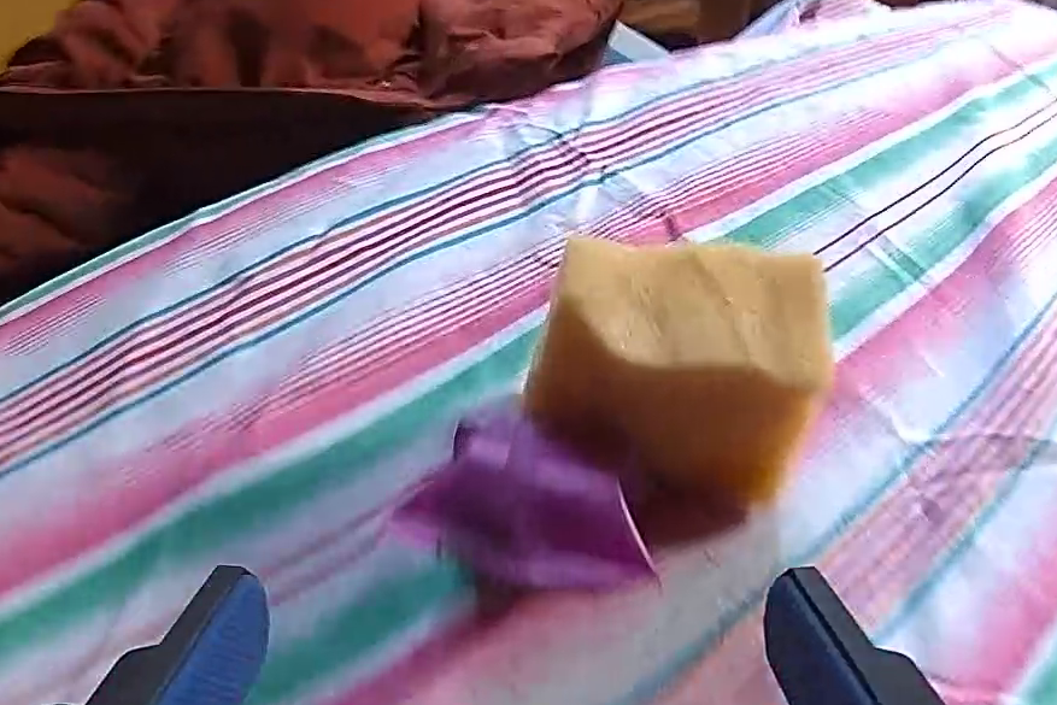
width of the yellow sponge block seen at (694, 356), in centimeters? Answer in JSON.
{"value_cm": 6.4}
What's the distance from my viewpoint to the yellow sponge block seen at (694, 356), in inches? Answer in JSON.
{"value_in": 6.2}
